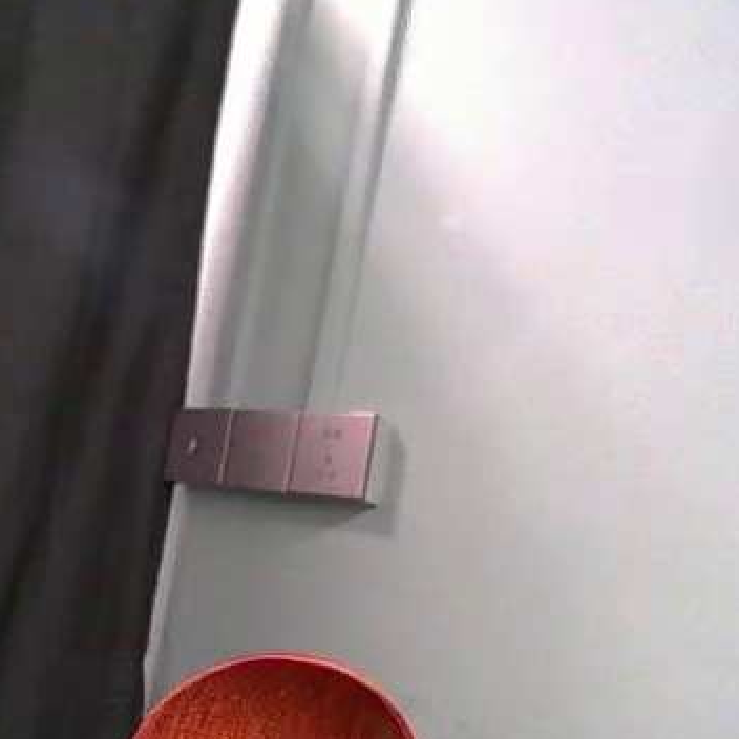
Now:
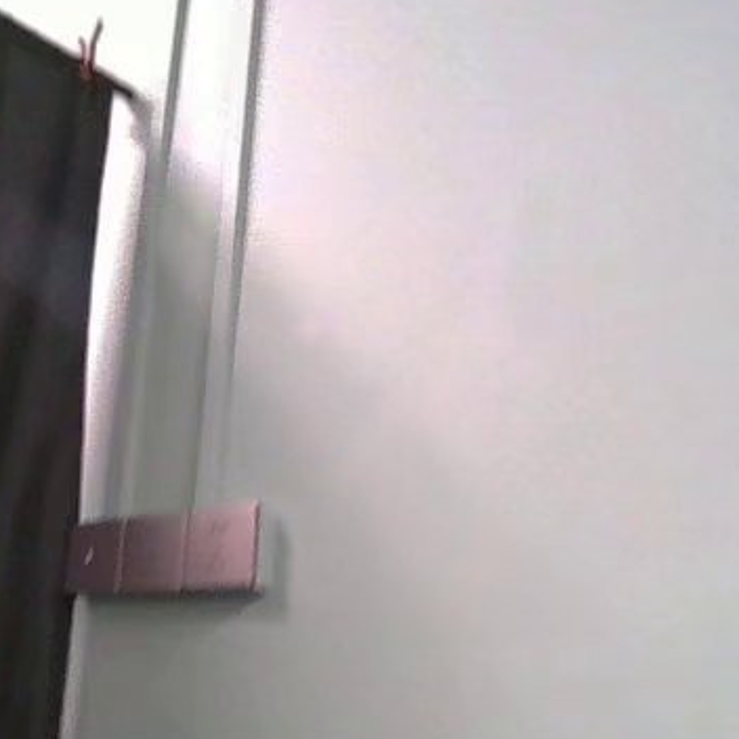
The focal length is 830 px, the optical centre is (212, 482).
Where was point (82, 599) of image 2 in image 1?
[182, 487]
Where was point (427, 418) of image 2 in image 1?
[576, 341]
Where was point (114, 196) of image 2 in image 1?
[246, 45]
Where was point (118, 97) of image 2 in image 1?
out of view
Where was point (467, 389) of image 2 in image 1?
[628, 313]
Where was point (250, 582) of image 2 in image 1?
[360, 494]
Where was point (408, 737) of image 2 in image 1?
[507, 677]
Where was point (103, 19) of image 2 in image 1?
out of view
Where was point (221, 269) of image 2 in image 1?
[360, 143]
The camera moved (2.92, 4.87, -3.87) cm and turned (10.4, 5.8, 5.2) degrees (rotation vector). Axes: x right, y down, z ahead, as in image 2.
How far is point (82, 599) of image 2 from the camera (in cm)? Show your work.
In image 1: (182, 487)
Lens distortion: small
Corrected for the turn = (182, 487) rotated by (-10.4, -5.8, -5.2) degrees = (103, 647)
Shift in y = 647 - 599 = 48 px
Pixels from centre = 647 - 482 = 165 px
Depth = (focal length * move down - pixels from centre * move ahead) / shift = (830 * 4.87 - 165 * (-3.87)) / 48 = (4042.1 - (-638.55)) / 48 = 4680.65 / 48 = 97.5 cm
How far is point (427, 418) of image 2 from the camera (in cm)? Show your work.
In image 1: (576, 341)
Lens distortion: small
Corrected for the turn = (576, 341) rotated by (-10.4, -5.8, -5.2) degrees = (468, 468)
Shift in y = 468 - 418 = 50 px
Pixels from centre = 468 - 482 = -14 px
Depth = (focal length * move down - pixels from centre * move ahead) / shift = (830 * 4.87 - (-14) * (-3.87)) / 50 = (4042.1 - 54.18) / 50 = 3987.92 / 50 = 79.8 cm
